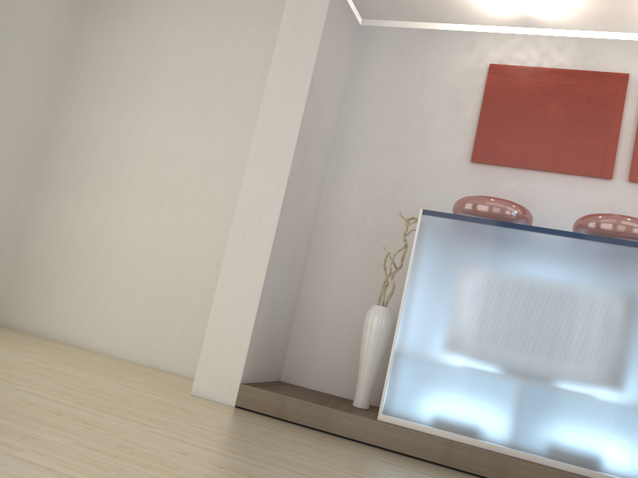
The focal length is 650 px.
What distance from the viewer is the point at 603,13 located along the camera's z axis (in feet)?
14.8

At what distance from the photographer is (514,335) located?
12.9 ft

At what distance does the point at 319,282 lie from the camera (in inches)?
202

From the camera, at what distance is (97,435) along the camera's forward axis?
2.91 meters

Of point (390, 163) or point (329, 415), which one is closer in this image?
point (329, 415)

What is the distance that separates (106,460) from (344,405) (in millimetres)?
2152

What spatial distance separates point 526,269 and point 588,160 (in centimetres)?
117

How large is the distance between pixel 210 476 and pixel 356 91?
3.53 m

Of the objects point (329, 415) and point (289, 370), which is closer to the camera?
point (329, 415)

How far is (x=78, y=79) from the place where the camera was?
6354mm

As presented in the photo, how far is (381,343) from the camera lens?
450 cm

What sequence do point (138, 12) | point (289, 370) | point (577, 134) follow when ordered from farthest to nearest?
point (138, 12) → point (289, 370) → point (577, 134)

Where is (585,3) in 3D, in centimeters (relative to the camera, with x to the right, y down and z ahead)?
(186, -165, 443)

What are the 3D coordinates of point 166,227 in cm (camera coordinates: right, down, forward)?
(-134, -10, 571)

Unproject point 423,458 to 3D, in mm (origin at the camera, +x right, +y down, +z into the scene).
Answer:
(636, 1344, 3940)

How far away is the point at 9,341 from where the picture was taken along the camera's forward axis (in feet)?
17.1

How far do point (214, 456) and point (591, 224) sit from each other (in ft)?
8.70

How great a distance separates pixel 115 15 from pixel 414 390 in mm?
4678

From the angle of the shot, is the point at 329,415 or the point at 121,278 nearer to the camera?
the point at 329,415

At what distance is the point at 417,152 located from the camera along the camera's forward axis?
16.6 ft

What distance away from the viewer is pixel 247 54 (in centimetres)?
576

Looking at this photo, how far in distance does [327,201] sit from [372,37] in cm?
144

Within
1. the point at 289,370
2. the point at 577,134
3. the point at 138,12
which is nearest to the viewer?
the point at 577,134
